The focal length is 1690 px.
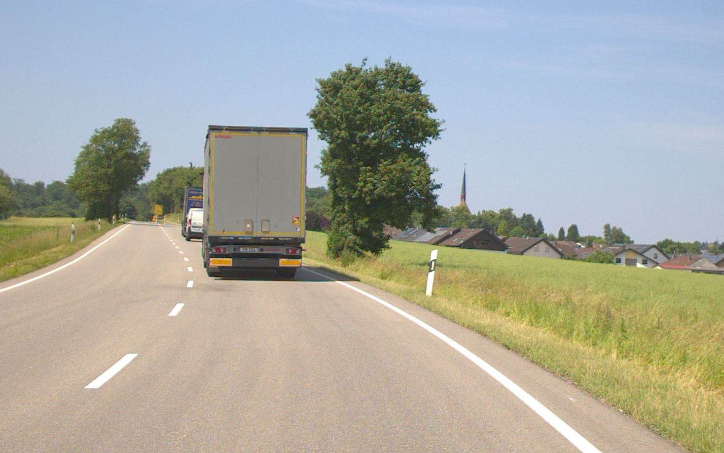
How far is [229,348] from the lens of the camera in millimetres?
20478

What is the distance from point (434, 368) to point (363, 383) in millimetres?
1872

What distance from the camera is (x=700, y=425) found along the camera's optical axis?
41.6 ft

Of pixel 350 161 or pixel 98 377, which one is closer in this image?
pixel 98 377

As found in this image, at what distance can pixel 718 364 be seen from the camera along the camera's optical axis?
1879 cm

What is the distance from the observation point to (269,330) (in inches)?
937

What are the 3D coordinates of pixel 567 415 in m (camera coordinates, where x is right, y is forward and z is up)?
(1.65, 13.51, -1.51)

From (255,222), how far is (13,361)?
978 inches

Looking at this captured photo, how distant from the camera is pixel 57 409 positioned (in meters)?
13.8

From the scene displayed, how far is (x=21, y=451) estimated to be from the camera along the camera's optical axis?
11244 mm

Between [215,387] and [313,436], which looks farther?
[215,387]

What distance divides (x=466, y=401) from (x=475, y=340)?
7.48 meters

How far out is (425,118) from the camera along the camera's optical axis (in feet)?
258

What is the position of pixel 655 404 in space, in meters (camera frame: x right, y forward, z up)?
(2.44, 13.98, -1.47)

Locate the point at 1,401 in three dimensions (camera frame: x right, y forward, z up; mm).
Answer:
(-3057, 14402, -1472)

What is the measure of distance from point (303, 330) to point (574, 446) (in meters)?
12.6

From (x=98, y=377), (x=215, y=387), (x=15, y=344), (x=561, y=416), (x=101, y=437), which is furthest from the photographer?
(x=15, y=344)

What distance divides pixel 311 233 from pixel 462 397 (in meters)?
28.3

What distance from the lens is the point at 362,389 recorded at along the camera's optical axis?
51.3 ft

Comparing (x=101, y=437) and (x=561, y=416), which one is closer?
(x=101, y=437)

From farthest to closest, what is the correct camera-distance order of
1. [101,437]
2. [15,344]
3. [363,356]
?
1. [15,344]
2. [363,356]
3. [101,437]

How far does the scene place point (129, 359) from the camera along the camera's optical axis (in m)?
18.7

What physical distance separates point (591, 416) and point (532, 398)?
4.63ft
